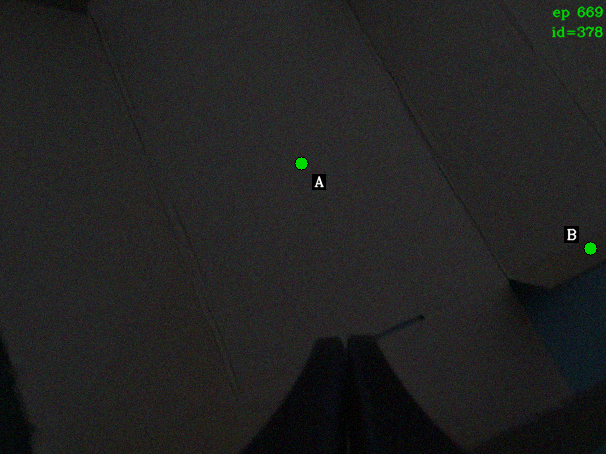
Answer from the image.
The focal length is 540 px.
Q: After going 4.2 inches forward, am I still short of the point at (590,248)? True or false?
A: true
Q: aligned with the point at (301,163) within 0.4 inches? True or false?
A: false
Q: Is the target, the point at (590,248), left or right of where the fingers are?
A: right
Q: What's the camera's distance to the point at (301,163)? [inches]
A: 14.1
